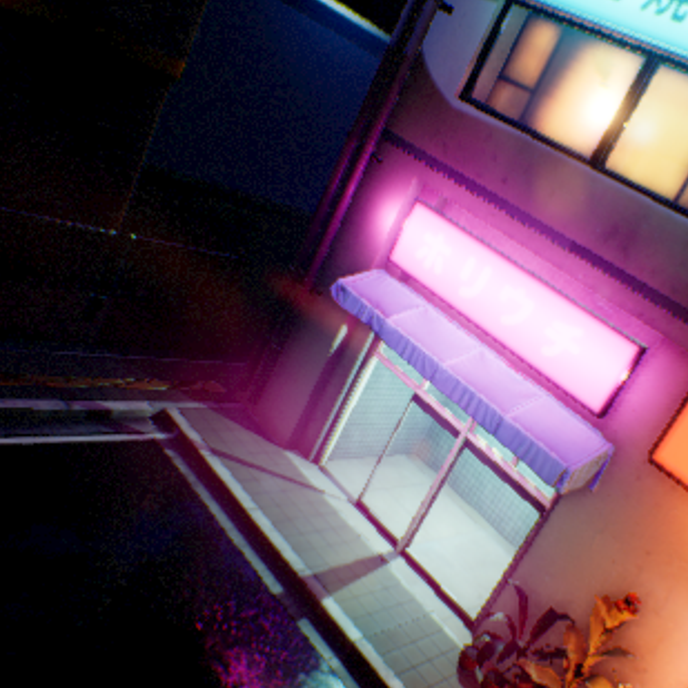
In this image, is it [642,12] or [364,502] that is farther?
[364,502]

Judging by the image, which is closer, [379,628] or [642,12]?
[642,12]

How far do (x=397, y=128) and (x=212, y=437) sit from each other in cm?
608

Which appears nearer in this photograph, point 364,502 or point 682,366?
point 682,366

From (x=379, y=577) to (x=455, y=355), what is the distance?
12.0 feet

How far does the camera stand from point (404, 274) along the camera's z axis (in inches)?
474

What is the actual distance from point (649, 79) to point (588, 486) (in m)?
5.68

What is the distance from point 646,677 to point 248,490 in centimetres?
651

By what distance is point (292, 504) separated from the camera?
38.7ft

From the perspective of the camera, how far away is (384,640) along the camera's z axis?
9680mm

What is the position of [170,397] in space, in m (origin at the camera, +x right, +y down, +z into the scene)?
(-3.00, 0.99, 13.36)

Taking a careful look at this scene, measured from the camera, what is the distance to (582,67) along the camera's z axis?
10217mm

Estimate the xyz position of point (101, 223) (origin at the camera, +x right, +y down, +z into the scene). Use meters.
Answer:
(-4.46, -2.24, 14.56)

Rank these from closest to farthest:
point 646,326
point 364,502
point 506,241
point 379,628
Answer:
point 646,326 < point 379,628 < point 506,241 < point 364,502

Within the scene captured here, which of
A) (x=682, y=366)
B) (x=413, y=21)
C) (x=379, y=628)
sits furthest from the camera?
(x=413, y=21)

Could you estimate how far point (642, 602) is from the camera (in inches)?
338

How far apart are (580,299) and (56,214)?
31.3 ft

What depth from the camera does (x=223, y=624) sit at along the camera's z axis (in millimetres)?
9186

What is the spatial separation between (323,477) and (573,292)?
569 cm

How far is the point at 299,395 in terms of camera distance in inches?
516

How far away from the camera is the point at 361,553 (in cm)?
1131

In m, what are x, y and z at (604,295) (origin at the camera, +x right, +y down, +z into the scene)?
(3.44, -0.64, 9.01)

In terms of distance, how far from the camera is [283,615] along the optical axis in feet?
31.9
